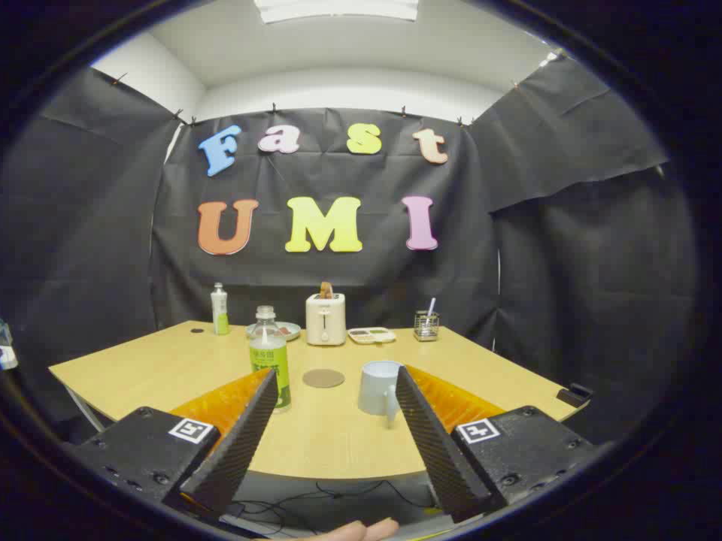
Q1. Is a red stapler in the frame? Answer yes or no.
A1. No

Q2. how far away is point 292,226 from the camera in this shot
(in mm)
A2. ~1070mm

